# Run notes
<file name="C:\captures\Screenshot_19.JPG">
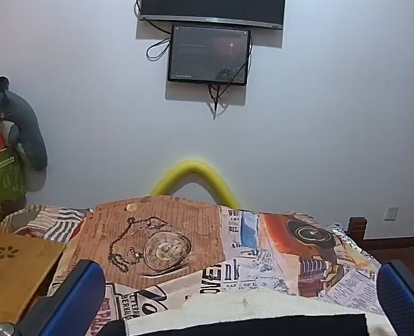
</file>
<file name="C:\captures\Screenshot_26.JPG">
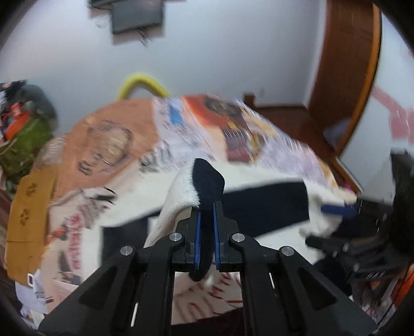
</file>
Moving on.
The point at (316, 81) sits 1.54 m from the camera.
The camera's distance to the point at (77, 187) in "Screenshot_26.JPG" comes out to 0.35 m.
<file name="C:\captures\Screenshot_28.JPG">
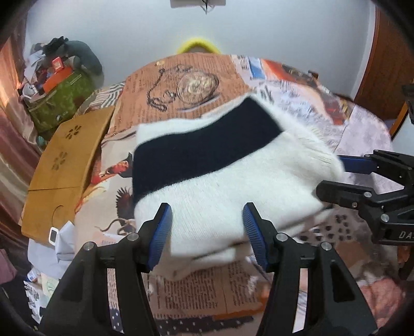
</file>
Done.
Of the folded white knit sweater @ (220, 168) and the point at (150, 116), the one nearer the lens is the folded white knit sweater @ (220, 168).
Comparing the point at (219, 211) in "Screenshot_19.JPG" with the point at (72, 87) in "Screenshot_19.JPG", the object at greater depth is the point at (72, 87) in "Screenshot_19.JPG".
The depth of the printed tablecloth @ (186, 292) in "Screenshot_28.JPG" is 0.13 m.
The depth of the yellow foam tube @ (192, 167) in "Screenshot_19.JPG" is 1.73 m.
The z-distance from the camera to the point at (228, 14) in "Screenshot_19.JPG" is 1.51 m.
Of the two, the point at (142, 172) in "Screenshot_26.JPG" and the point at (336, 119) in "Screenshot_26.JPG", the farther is the point at (336, 119) in "Screenshot_26.JPG".
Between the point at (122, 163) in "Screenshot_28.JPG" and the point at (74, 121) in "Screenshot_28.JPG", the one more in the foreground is the point at (122, 163) in "Screenshot_28.JPG".
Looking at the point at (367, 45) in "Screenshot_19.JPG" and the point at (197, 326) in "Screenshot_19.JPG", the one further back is the point at (367, 45) in "Screenshot_19.JPG".
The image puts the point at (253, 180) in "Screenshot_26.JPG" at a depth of 0.29 m.
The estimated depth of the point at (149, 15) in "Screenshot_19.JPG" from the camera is 1.50 m.
